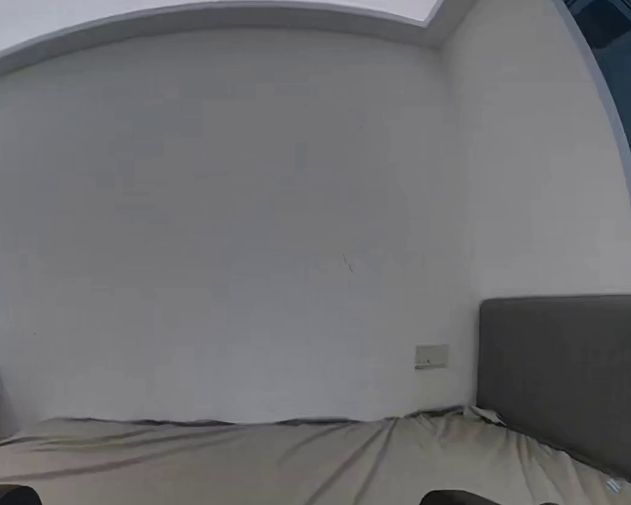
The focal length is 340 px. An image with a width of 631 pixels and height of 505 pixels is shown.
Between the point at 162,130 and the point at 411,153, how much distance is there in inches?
44.10

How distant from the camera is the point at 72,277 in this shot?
3.927 feet

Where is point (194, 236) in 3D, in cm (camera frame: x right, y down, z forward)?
(-48.0, -7.4, 133.1)

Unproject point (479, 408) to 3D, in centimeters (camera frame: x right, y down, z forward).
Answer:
(79.6, 65.8, 139.5)

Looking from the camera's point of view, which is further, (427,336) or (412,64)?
(412,64)

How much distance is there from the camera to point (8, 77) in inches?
49.92

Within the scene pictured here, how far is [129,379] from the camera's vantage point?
1.177 metres

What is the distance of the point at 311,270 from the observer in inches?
55.27

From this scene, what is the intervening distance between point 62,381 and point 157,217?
0.830m

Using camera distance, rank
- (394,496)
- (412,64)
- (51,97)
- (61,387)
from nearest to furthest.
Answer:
1. (394,496)
2. (61,387)
3. (51,97)
4. (412,64)

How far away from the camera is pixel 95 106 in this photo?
52.68 inches

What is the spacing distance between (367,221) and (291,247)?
35.1cm

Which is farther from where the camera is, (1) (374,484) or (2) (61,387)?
(2) (61,387)

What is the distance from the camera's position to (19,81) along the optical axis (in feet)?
4.197

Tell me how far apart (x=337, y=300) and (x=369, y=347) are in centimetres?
23.8

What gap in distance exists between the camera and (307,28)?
1622mm

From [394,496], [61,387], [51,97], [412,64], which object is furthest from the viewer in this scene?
[412,64]

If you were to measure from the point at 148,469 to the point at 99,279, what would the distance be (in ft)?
2.691

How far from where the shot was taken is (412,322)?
4.788 feet

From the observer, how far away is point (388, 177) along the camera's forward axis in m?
1.542

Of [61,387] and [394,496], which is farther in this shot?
[61,387]

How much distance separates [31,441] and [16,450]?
8.8 cm

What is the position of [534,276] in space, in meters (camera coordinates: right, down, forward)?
(0.890, 0.045, 1.242)
